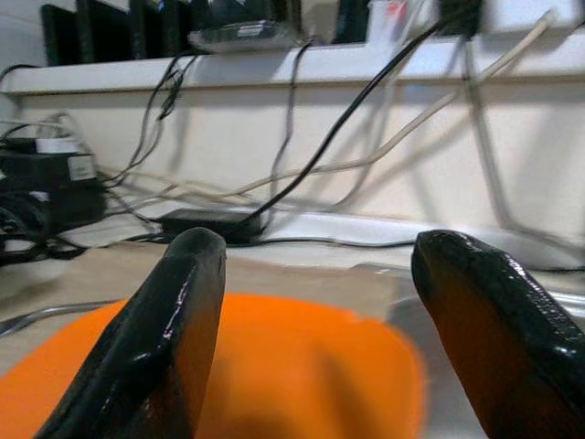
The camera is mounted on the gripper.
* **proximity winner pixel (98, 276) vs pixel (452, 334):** pixel (452, 334)
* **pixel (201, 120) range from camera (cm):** 52.7
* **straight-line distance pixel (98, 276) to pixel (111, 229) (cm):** 17.8
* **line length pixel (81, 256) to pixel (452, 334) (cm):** 41.8
